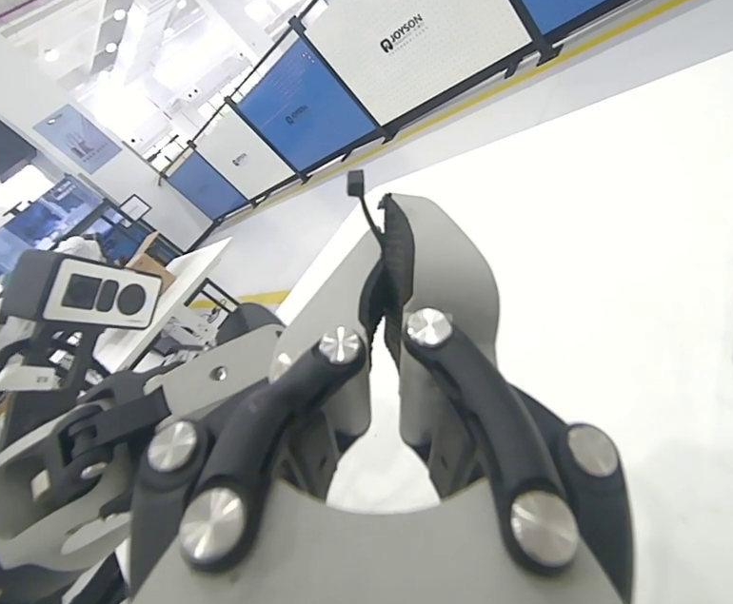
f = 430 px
Compared with the point at [425, 107], is the point at [538, 168] closer to the camera? True or false?
Answer: True
For this photo, is the point at [278, 268] or the point at [575, 338] closer to the camera?
Answer: The point at [575, 338]
What is the depth value of the point at [446, 235]? No need to be exact.
Answer: 10 cm
Estimate the camera's range to the point at [15, 146]. No need to be exact.
Answer: 364 cm
Depth reading at the point at [606, 38]? No need to be exact.
Answer: 173 cm
